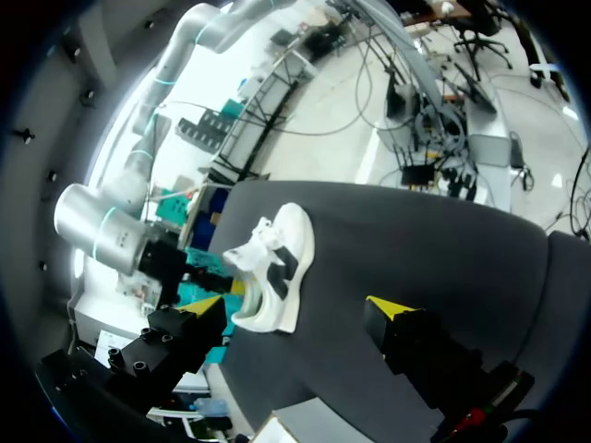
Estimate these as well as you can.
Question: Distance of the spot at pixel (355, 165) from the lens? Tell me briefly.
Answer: Seen from the camera, the spot at pixel (355, 165) lies at a depth of 150.2 centimeters.

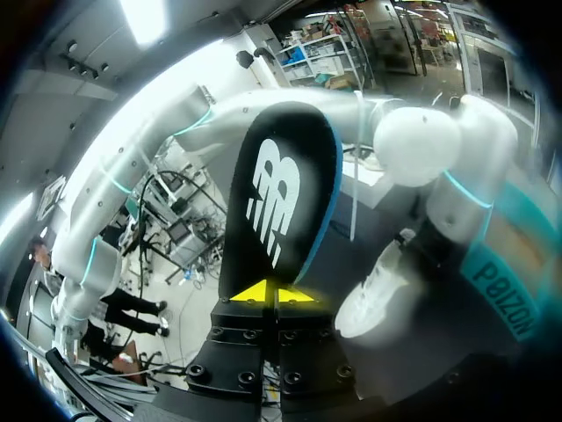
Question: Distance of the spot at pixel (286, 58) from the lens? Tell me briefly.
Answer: Seen from the camera, the spot at pixel (286, 58) lies at a depth of 361.6 centimeters.

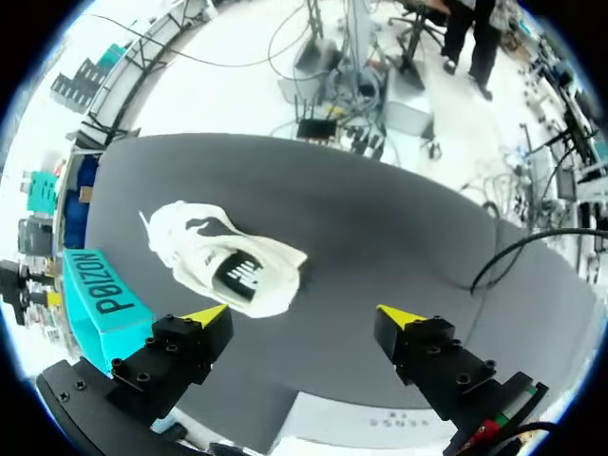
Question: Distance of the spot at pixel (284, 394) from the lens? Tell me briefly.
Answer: Seen from the camera, the spot at pixel (284, 394) lies at a depth of 26.9 centimeters.

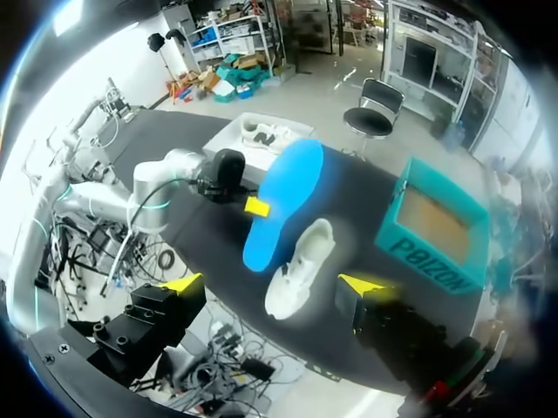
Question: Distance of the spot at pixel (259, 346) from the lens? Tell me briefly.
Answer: Seen from the camera, the spot at pixel (259, 346) lies at a depth of 92.9 centimeters.

